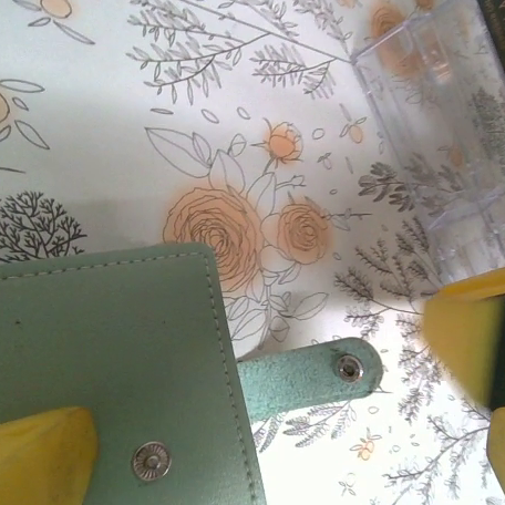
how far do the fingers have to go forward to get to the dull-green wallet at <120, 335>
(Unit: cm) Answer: 1.6 centimetres in the pointing direction.
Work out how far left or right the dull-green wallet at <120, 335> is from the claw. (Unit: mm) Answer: It's 45 millimetres left.
